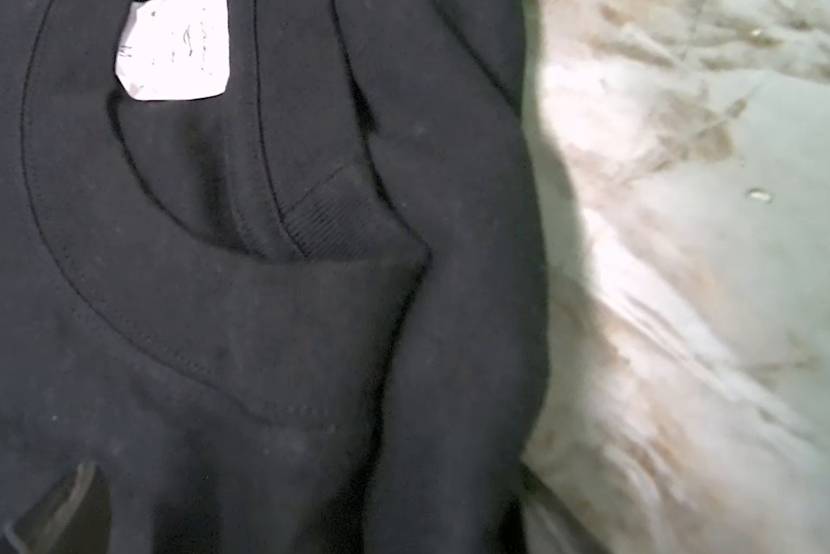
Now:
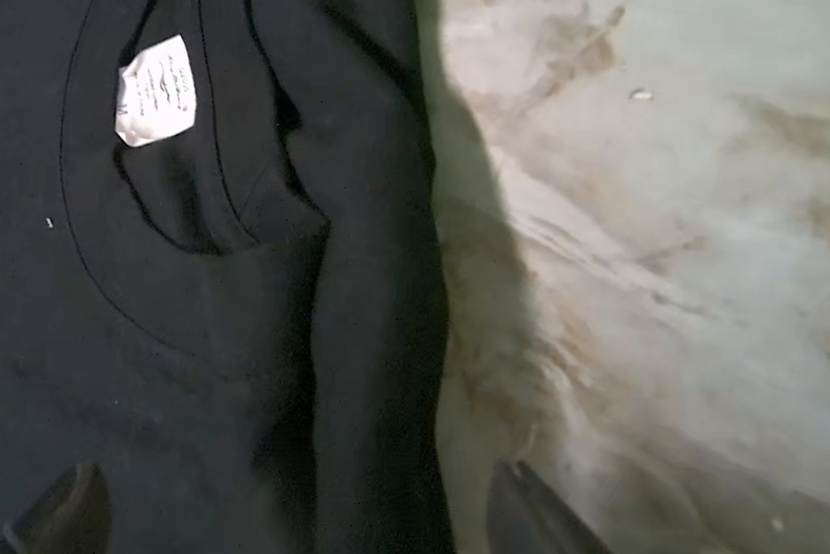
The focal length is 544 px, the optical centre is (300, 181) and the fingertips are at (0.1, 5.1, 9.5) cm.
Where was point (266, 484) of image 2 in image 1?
out of view
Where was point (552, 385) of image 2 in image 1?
[637, 493]
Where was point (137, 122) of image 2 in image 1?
[143, 71]
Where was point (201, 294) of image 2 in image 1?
[227, 302]
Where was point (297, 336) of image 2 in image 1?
[375, 385]
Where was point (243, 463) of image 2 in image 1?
[282, 535]
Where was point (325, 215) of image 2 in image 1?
[425, 244]
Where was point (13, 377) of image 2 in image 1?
out of view
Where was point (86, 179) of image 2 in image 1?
[60, 122]
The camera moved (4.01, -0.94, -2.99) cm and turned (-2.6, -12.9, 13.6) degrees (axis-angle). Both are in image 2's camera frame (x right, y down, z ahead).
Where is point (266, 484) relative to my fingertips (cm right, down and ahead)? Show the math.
In image 1: out of view, so can't triangulate
Depth by eye ≈ 12.4 cm
Right of the camera ≈ -0.8 cm
Down from the camera ≈ 6.4 cm
From the fingertips = (right, down, depth) - fingertips = (-0.8, 6.4, 12.4) - (0.1, 5.1, 9.5) = (-0.9, 1.3, 2.9) cm
Between the fingers? no
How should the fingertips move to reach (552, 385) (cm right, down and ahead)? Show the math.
In image 1: (637, 493)
Lens distortion: small
Corrected for the turn = (637, 493) rotated by (2.6, 12.9, -13.6) degrees = (905, 403)
Disparity in x = 905 - 552 = 353 px
Pixels from centre = 905 - 300 = 605 px
Depth = (focal length · move right - pixels from centre · move ahead) / disparity = (544 · 4.01 - 605 · (-2.99)) / 353 = (2181.44 - (-1808.95)) / 353 = 3990.39 / 353 = 11.3 cm
Right of the camera ≈ 5.2 cm
Down from the camera ≈ 4.0 cm
From the fingertips = (right, down, depth) - fingertips = (5.2, 4.0, 11.3) - (0.1, 5.1, 9.5) = (5.1, -1.1, 1.8) cm
Between the fingers? no
